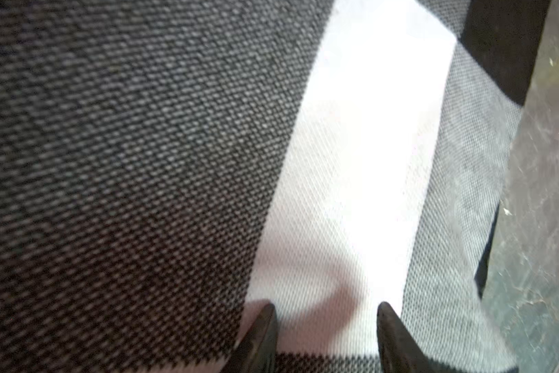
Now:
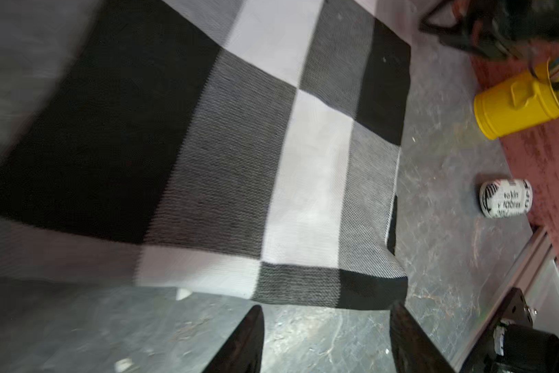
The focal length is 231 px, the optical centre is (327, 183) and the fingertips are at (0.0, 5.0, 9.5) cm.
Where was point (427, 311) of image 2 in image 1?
[536, 318]
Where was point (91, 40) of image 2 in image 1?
out of view
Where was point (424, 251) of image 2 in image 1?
[543, 239]
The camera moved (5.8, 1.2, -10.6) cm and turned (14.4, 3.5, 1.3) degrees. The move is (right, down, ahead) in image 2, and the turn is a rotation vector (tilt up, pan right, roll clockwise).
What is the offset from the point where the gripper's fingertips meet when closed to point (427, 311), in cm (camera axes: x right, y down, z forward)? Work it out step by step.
Same point in image 1: (536, 318)
Lens distortion: small
Without the rotation = (536, 318) rotated by (-14.4, -3.5, -1.3) degrees = (554, 394)
Parallax in x = 554 - 427 = 127 px
Pixels from centre = 554 - 327 = 227 px
Depth = (focal length * move right - pixels from centre * move ahead) / parallax = (231 * 5.8 - 227 * (-10.6)) / 127 = (1339.8 - (-2406.2)) / 127 = 3746 / 127 = 29.5 cm
Right of the camera ≈ 12.8 cm
Down from the camera ≈ 15.2 cm
Offset = (right, down, depth) - fingertips = (12.8, 15.2, 29.5) - (0.0, 5.0, 9.5) = (12.8, 10.2, 20.0) cm
If I closed now, would that point be between the fingertips? no
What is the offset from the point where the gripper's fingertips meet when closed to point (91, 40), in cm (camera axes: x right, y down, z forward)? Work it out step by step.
Same point in image 1: out of view, so can't triangulate
Estimated depth ≈ 17.3 cm
Right of the camera ≈ -17.7 cm
Down from the camera ≈ -10.1 cm
Offset = (right, down, depth) - fingertips = (-17.7, -10.1, 17.3) - (0.0, 5.0, 9.5) = (-17.7, -15.1, 7.8) cm
If I closed now, would that point be between the fingertips? no
